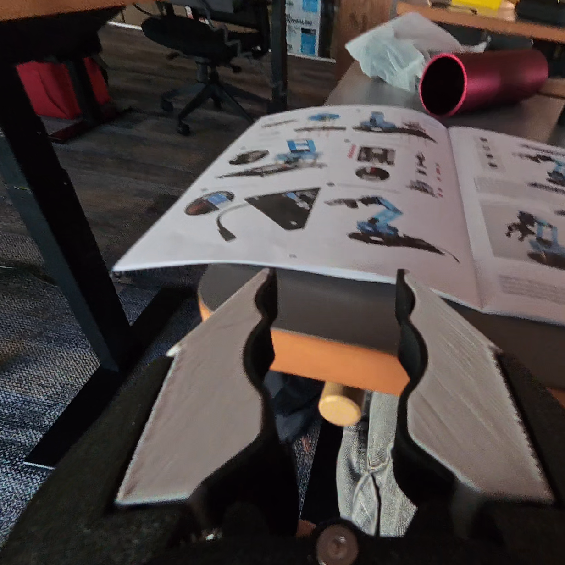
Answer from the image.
Pixel [36, 44] and the open booklet at [378, 192]: distance? Reply in plain English.
Answer: distance from pixel [36, 44] to the open booklet at [378, 192] is roughly 58.1 cm
Pixel [315, 80] and pixel [553, 246]: distance? Reply in plain English.
Answer: distance from pixel [315, 80] to pixel [553, 246] is roughly 352.6 cm
Pixel [301, 303] and pixel [495, 173]: distance? Reply in plain English.
Answer: distance from pixel [301, 303] to pixel [495, 173] is roughly 23.3 cm
Pixel [164, 89] and pixel [69, 399]: distance? Reply in plain English.
Answer: distance from pixel [164, 89] to pixel [69, 399] is roughly 239.0 cm
Would you say the open booklet at [378, 192] lies more than 20 cm from where the camera is? Write 1 for yes and 0 for no.
Answer: 1
Say whether pixel [301, 303] sits closer to the lens than pixel [164, 89] does. Write 1 for yes and 0 for no.
Answer: 1
From this vantage point, how far off is pixel [315, 80]? Reply in plain English.
Answer: From where the picture was taken, pixel [315, 80] is about 330.1 cm away.
